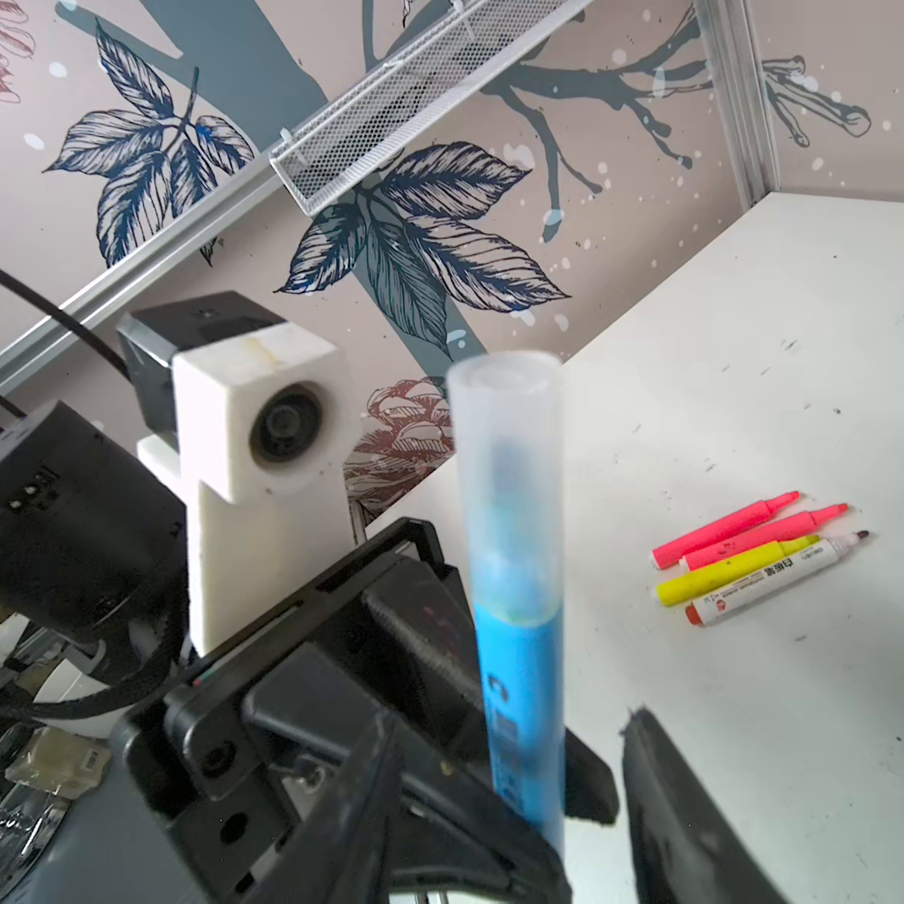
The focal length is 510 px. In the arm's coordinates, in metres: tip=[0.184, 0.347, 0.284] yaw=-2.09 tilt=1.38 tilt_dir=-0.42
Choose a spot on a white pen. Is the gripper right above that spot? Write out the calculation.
White pen: pixel (783, 572)
Where the gripper would land: (507, 734)
Error right in the picture ≈ 0.087 m
Error up in the picture ≈ 0.179 m
Picture right, in the arm's axes = (cos(yaw), sin(yaw)) = (cos(-2.09), sin(-2.09)) = (-0.496, -0.868)
Picture up, in the arm's axes = (-sin(yaw), cos(yaw)) = (0.868, -0.496)
Move = error right · picture right + error up · picture up = 0.087 · (-0.496, -0.868) + 0.179 · (0.868, -0.496) = (0.112, -0.164) m
Target = tip + move = (0.184, 0.347) + (0.112, -0.164) = (0.296, 0.183) m
Distance to move = √(0.112² + (-0.164)²) = 0.199 m
Lined up (within 0.02 m)? 0.199 ≥ 0.02, so no
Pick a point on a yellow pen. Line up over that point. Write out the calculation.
Yellow pen: pixel (738, 566)
Where the gripper would land: (507, 734)
Error right in the picture ≈ 0.061 m
Error up in the picture ≈ 0.193 m
Picture right, in the arm's axes = (cos(yaw), sin(yaw)) = (cos(-2.09), sin(-2.09)) = (-0.496, -0.868)
Picture up, in the arm's axes = (-sin(yaw), cos(yaw)) = (0.868, -0.496)
Move = error right · picture right + error up · picture up = 0.061 · (-0.496, -0.868) + 0.193 · (0.868, -0.496) = (0.137, -0.149) m
Target = tip + move = (0.184, 0.347) + (0.137, -0.149) = (0.321, 0.198) m
Distance to move = √(0.137² + (-0.149)²) = 0.202 m
Already lined up (within 0.02 m)? 0.202 ≥ 0.02, so no
